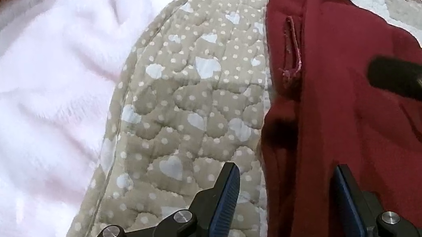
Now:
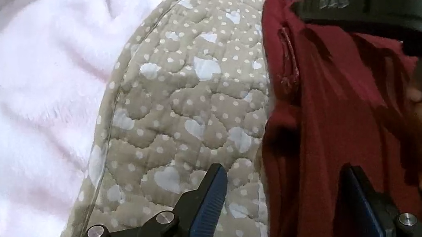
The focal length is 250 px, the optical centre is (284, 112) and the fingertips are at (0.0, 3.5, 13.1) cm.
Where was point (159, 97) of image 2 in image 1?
[164, 94]
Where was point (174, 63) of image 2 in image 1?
[177, 63]
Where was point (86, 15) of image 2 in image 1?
[95, 23]
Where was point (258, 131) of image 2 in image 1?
[257, 123]
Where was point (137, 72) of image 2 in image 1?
[143, 72]
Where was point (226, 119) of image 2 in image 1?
[227, 111]
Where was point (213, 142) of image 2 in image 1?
[215, 132]
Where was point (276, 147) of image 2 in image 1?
[274, 139]
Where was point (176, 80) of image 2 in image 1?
[179, 79]
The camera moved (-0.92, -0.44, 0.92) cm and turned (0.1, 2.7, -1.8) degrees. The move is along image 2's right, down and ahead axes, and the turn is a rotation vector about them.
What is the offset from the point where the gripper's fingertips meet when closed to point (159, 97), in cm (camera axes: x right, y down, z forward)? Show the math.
Match in image 1: (164, 94)
Lens distortion: too large to triangulate
Depth ≈ 11.4 cm
Right of the camera ≈ -6.3 cm
Down from the camera ≈ -0.7 cm
Offset = (right, down, depth) - fingertips = (-6.3, -0.7, 11.4) - (0.0, 3.5, 13.1) = (-6.3, -4.2, -1.7) cm
Would the fingertips close on that exact spot? no
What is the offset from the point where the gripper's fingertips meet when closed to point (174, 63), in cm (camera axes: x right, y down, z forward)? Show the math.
Match in image 1: (177, 63)
Lens distortion: noticeable, but triangulation still works here
With the camera's turn undone = (177, 63) rotated by (-0.1, -2.7, 1.8) degrees = (164, 59)
Parallax in x = 164 - 174 = -10 px
Pixels from centre = 164 - 284 = -120 px
Depth = (focal length · move right - pixels from centre · move ahead) / parallax = (250 · (-0.92) - (-120) · 0.92) / (-10) = (-230 - (-110.4)) / (-10) = -119.6 / (-10) = 12.0 cm
Right of the camera ≈ -5.8 cm
Down from the camera ≈ -2.5 cm
Offset = (right, down, depth) - fingertips = (-5.8, -2.5, 12.0) - (0.0, 3.5, 13.1) = (-5.8, -6.0, -1.1) cm
Would the fingertips close on that exact spot? no
